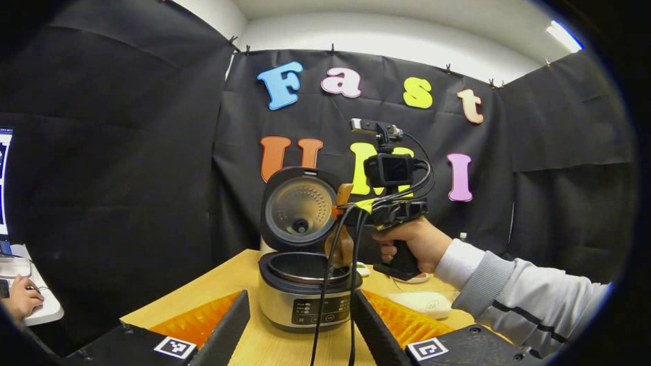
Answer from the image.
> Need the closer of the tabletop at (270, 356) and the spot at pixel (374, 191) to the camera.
the tabletop at (270, 356)
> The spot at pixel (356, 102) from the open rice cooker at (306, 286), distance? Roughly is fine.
1021 mm
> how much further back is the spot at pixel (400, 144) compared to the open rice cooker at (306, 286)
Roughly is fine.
690 mm
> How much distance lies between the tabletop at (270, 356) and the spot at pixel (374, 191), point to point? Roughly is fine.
893 mm
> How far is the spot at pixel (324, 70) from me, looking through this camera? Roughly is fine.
1110 mm
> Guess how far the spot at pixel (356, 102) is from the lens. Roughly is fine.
1093 mm
